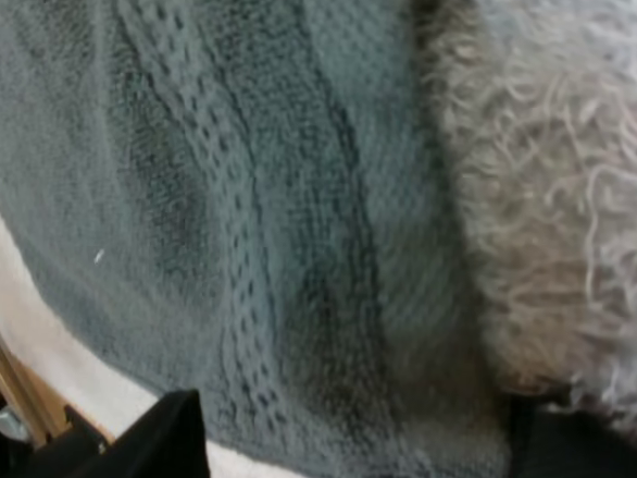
Operator: Determine whether the spot at (571, 33) is located at a distance greater than 15 centimeters from the camera.
1. Yes
2. No
Robot: 2
Operator: Tell me the distance from the camera to the spot at (582, 167).
1. 16.8 centimeters
2. 7.9 centimeters
Robot: 2
Operator: Please tell me the depth of the spot at (594, 77) as seen from the camera.
1. 3.7 centimeters
2. 14.1 centimeters
3. 27.5 centimeters
4. 7.3 centimeters
Robot: 4
Operator: What distance is the spot at (601, 22) from the camera at?
1. 4.6 centimeters
2. 10.4 centimeters
3. 6.9 centimeters
Robot: 3
Operator: The spot at (615, 3) — depth?
1. 2.0 centimeters
2. 6.7 centimeters
3. 3.6 centimeters
4. 1.1 centimeters
Robot: 2
